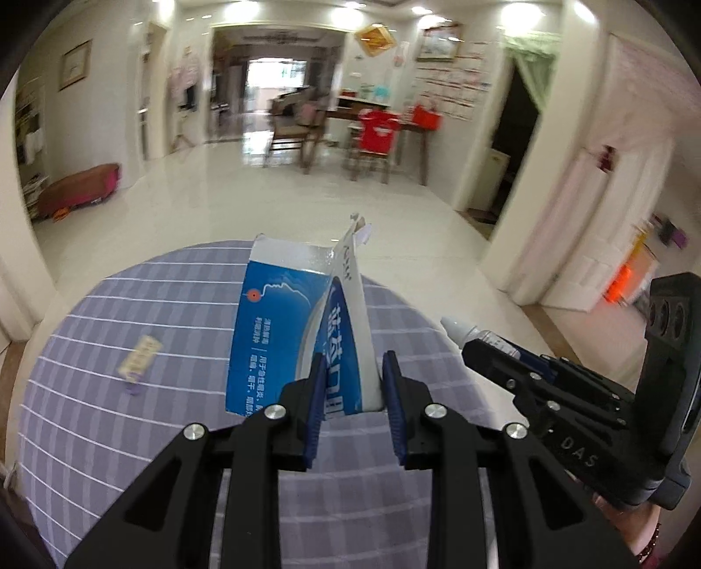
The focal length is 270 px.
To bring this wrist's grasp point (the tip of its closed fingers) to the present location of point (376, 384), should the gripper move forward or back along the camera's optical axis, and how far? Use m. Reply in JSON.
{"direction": "back", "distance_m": 0.026}

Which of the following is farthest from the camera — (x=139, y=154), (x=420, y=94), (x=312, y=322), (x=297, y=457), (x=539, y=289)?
(x=420, y=94)

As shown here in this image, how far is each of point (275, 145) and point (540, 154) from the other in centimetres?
290.5

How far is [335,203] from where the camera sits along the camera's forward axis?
2.170m

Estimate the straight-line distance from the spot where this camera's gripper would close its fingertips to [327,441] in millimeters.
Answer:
101

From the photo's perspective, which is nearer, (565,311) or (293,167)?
(565,311)

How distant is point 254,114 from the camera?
3.712 metres

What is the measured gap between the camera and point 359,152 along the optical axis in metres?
2.545

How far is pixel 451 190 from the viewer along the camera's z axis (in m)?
2.598

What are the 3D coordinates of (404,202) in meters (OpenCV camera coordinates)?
(0.505, -0.855, 2.479)

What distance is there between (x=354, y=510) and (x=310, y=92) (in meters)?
5.092

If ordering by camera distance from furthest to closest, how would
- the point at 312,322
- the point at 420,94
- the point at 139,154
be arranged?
1. the point at 420,94
2. the point at 139,154
3. the point at 312,322

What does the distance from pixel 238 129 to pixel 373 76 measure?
2.386m

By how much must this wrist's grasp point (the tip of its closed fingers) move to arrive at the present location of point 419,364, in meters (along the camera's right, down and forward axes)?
(0.067, 0.038, 0.125)

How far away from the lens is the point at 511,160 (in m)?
2.248

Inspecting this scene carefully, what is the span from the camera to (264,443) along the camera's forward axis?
6.1 centimetres

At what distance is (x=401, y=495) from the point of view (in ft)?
0.507

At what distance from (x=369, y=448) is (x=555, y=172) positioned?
1685 mm

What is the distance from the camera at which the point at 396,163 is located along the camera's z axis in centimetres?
348.7

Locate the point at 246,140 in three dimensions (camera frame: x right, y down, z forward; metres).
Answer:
(-1.632, -2.329, 3.458)

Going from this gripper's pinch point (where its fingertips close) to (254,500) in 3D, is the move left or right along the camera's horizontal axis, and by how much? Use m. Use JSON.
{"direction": "left", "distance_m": 0.021}

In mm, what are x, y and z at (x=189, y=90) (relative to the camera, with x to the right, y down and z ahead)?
(-2354, -2907, 2530)

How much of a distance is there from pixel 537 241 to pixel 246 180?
8.053ft

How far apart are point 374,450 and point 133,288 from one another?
0.336 meters

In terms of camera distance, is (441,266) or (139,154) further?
(139,154)

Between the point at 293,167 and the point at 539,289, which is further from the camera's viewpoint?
the point at 293,167

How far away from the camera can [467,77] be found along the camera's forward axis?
2.004m
